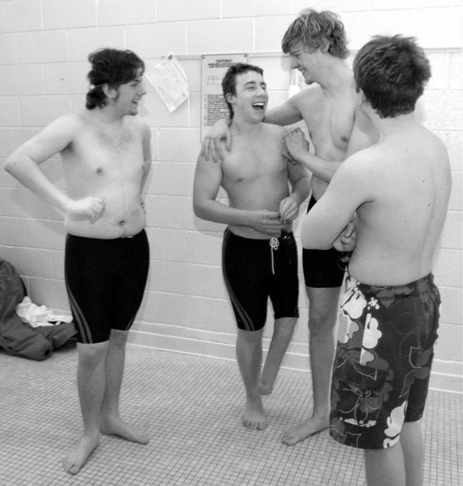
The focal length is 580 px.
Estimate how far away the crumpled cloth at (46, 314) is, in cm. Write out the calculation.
Endpoints: (22, 300), (71, 322)
Actual span ≈ 33.1 cm
Apparent span = √((71 - 22)² + (322 - 300)²) = 54 px
Distance = focal length · actual span / apparent span = 580 · 33.1 / 54 = 355.5 cm
